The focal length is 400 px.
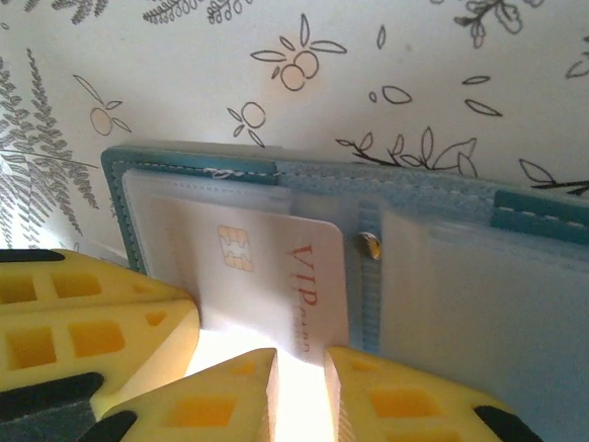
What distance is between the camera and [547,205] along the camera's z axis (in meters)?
0.06

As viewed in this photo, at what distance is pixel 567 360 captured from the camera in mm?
64

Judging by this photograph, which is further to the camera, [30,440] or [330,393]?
[330,393]

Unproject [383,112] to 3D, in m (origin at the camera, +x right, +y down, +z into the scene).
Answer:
(0.016, -0.019, 0.070)

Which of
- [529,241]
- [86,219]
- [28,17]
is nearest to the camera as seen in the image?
[529,241]

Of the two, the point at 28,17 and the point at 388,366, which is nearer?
the point at 388,366

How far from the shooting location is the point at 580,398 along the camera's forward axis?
6.6 centimetres

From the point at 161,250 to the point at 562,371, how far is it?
0.09m

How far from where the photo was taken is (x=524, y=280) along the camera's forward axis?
0.06 metres

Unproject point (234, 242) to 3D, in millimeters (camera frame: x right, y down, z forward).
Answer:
(-14, 5, 91)

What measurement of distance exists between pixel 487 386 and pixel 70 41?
12.6cm

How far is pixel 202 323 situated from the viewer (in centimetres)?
11.1

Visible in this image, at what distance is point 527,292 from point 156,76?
8.9cm

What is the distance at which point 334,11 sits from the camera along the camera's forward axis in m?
0.07

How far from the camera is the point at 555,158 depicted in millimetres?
60

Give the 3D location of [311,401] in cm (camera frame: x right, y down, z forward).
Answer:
(0.4, 4.5, 10.0)

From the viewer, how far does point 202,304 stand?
10.7 centimetres

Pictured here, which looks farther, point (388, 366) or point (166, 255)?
point (166, 255)

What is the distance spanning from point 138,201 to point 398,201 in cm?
6.9

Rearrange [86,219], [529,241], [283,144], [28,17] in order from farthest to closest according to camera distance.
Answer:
[86,219], [28,17], [283,144], [529,241]

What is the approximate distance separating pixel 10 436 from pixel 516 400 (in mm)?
86

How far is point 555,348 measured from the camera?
0.211 ft
